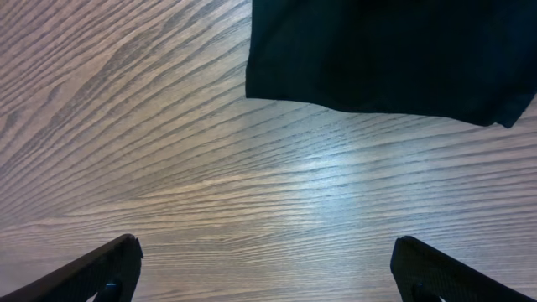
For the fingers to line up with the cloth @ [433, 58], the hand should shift 8.3 centimeters right.
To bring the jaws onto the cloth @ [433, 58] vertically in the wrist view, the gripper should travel 5.7 centimeters up.
